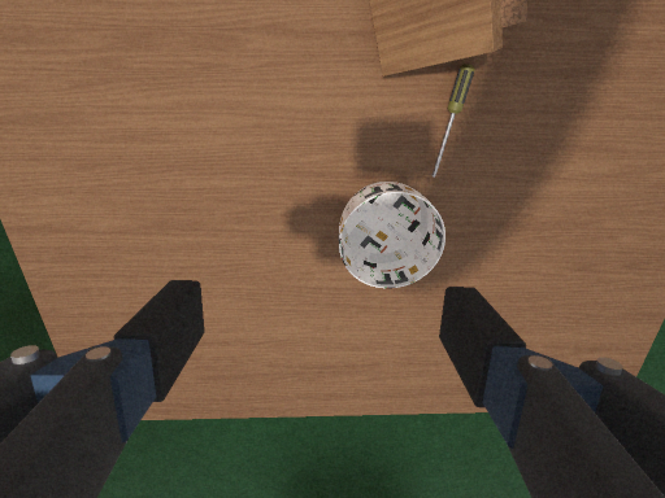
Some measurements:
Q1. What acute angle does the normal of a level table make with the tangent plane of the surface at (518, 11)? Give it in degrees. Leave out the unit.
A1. 90

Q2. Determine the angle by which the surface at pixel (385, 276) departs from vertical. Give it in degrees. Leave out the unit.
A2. 3

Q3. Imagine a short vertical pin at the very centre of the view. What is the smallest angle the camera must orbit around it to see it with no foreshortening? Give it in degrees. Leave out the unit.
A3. 64

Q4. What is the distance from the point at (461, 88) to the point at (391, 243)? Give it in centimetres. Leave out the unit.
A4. 17

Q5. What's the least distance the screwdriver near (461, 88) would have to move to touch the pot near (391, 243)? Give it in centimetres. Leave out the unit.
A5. 2

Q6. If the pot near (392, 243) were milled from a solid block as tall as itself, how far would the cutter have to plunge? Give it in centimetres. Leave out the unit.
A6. 6

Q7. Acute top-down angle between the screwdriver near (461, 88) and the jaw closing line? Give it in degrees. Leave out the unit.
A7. 81

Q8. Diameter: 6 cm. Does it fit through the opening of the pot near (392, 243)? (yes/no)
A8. yes

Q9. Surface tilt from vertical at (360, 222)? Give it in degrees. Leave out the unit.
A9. 90

